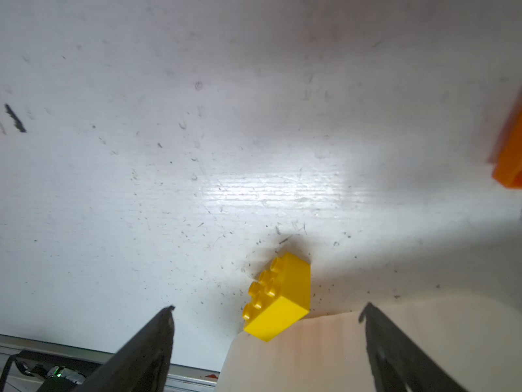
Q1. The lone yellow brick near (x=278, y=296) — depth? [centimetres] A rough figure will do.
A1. The camera is 12 cm from the lone yellow brick near (x=278, y=296).

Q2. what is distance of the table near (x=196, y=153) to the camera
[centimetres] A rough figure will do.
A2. Depth: 12 cm.

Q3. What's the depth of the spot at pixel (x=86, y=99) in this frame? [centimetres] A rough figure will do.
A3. About 12 cm.

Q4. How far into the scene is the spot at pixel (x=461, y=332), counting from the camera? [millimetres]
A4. Close to 115 mm.

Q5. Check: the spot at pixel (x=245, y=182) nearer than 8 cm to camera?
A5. no

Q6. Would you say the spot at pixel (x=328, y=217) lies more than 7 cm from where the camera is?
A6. yes

